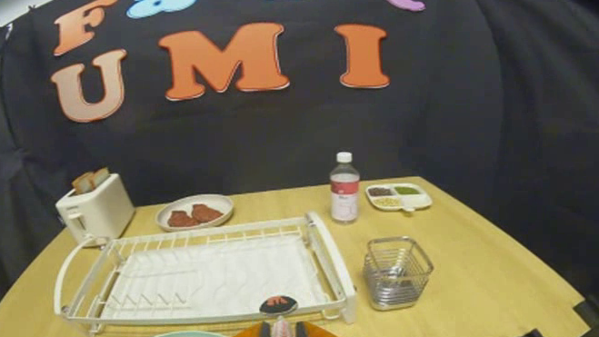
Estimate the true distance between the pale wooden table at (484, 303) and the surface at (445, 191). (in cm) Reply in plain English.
The 3D distance between the pale wooden table at (484, 303) and the surface at (445, 191) comes to 73.6 centimeters.

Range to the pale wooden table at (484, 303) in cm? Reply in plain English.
The pale wooden table at (484, 303) lies at roughly 34.7 centimeters from the camera.

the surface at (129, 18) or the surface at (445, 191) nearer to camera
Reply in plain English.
From the camera's viewpoint, the closer of the surface at (129, 18) and the surface at (445, 191) is the surface at (129, 18).

